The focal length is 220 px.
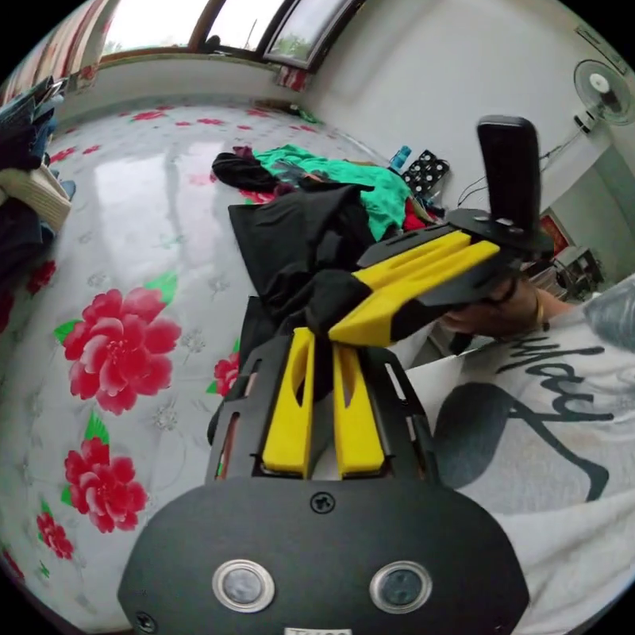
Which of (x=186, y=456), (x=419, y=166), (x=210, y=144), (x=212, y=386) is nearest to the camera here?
(x=186, y=456)

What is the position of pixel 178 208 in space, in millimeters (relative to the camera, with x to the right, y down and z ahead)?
(-341, -270, 453)

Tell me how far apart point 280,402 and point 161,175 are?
2.490 feet

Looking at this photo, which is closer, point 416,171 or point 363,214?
point 363,214

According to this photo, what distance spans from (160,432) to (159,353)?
118mm

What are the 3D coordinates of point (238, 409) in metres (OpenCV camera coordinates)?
(-0.029, 0.033, 0.074)

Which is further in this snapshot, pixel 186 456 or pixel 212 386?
pixel 212 386

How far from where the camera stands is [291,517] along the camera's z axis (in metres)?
0.040

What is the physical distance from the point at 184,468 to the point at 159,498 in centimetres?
6.2

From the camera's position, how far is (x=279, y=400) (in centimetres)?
7.8

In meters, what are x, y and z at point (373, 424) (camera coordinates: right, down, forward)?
(0.019, 0.037, 0.070)

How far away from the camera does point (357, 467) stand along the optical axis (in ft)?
0.189

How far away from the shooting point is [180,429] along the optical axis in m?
0.250

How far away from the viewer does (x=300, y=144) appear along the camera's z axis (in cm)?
102.2

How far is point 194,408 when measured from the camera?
273 millimetres

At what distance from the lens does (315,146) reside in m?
1.086

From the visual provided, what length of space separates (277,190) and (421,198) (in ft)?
3.382

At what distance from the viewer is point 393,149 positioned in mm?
1327

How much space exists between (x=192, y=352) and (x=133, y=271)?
0.210 metres

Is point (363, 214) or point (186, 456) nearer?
point (186, 456)

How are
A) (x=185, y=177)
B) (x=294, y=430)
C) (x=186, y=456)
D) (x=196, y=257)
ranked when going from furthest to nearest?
(x=185, y=177) > (x=196, y=257) > (x=186, y=456) > (x=294, y=430)

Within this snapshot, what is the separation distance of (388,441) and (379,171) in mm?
1096

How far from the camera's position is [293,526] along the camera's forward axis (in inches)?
1.50
